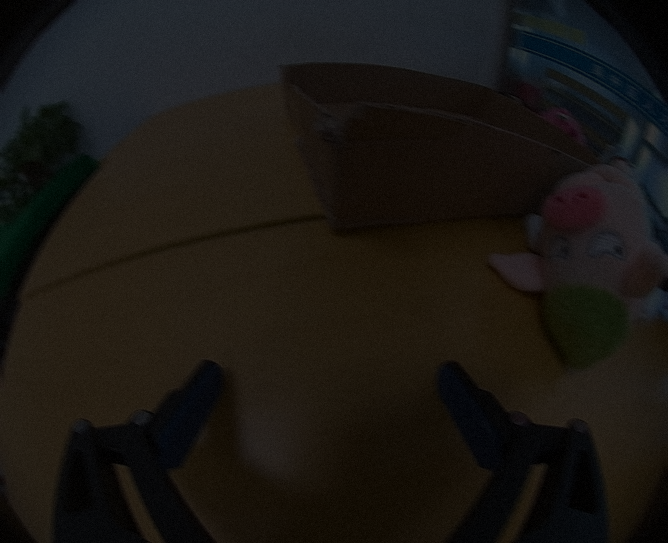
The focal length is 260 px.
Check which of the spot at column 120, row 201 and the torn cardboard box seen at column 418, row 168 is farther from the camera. spot at column 120, row 201
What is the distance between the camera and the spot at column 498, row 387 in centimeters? 11.4
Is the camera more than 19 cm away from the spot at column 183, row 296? No.
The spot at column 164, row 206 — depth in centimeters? 21.4
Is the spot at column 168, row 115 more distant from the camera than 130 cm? No.
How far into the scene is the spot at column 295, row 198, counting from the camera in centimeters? 20.7
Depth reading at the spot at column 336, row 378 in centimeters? 12.2
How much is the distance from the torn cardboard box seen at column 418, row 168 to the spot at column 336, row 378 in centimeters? 12.0
